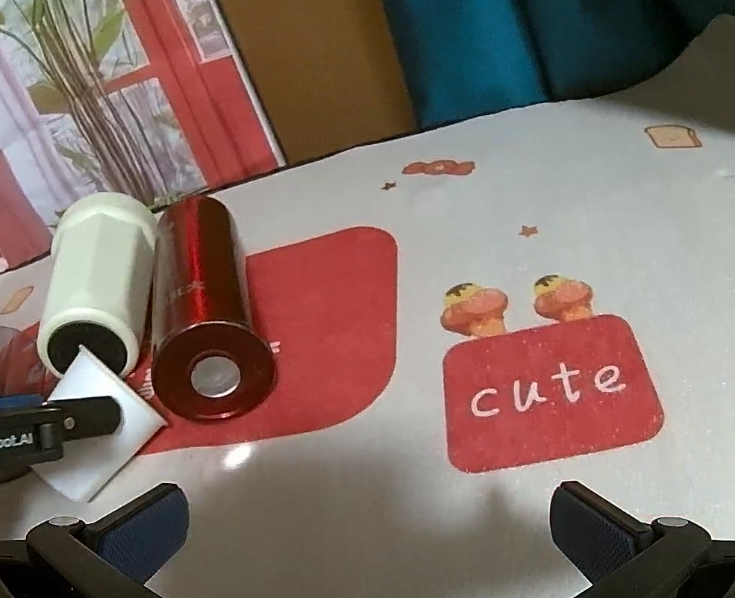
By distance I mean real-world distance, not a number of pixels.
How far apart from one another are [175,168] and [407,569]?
2.342 ft

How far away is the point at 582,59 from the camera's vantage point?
44.6cm

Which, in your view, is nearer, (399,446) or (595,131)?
(399,446)

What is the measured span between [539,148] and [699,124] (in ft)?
0.466

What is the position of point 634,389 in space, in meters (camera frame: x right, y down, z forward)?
(0.118, 0.038, 0.223)

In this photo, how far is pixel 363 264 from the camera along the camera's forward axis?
1.181 feet

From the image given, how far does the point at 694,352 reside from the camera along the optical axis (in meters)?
0.226

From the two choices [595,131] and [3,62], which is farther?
[3,62]

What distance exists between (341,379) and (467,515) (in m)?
0.105

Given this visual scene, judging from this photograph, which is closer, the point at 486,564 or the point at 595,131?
the point at 486,564

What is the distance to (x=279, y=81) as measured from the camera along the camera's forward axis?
2.257 ft

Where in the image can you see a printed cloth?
(545, 491)

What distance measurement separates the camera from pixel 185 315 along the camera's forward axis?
27.3cm

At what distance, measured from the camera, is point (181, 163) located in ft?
2.520

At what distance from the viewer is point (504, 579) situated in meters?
0.179

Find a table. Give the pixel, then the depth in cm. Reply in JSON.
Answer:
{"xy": [732, 222], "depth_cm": 28.5}

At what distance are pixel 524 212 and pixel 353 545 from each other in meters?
0.238

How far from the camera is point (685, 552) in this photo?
0.071 metres

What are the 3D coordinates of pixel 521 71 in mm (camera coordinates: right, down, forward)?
(140, -214, 472)
